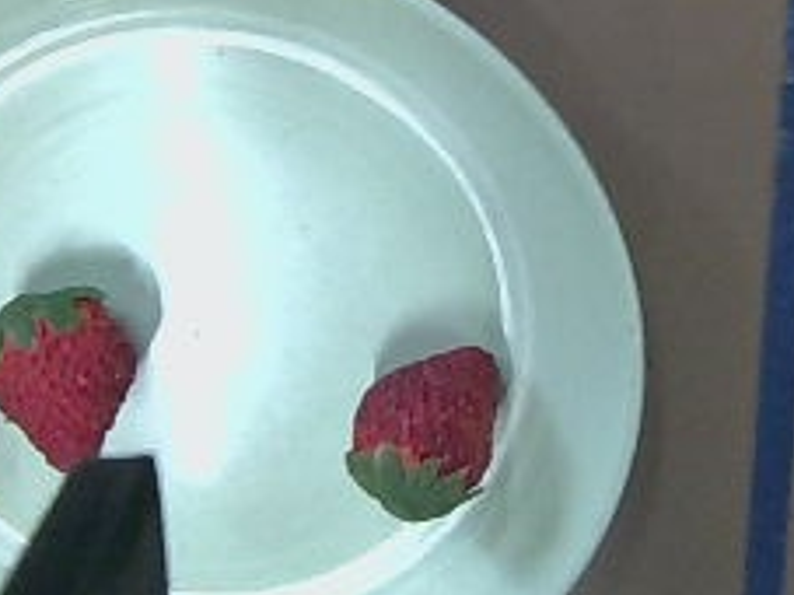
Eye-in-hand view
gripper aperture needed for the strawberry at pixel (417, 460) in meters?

0.029 m

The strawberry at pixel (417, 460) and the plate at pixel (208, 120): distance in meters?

0.085 m

